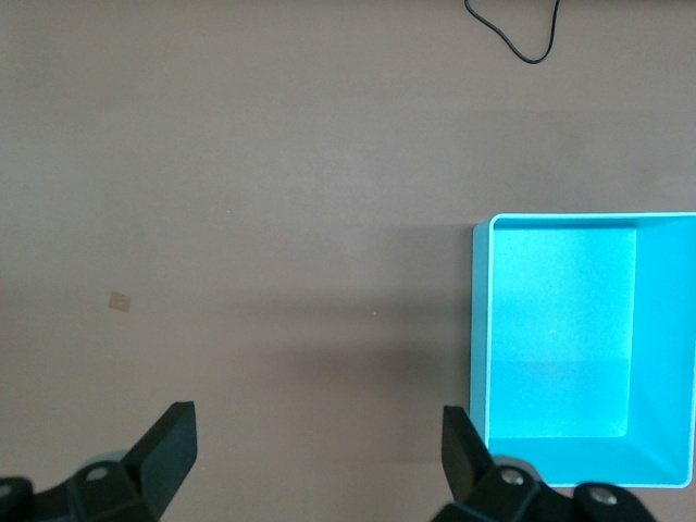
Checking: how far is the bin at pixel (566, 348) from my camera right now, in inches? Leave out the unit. 22.6
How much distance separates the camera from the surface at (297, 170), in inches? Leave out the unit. 22.3
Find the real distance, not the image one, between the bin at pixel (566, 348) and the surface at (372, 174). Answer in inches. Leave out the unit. 14.0
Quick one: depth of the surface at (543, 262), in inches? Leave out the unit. 22.3
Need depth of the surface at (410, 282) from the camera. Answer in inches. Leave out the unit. 22.6
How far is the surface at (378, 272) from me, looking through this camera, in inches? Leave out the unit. 22.6
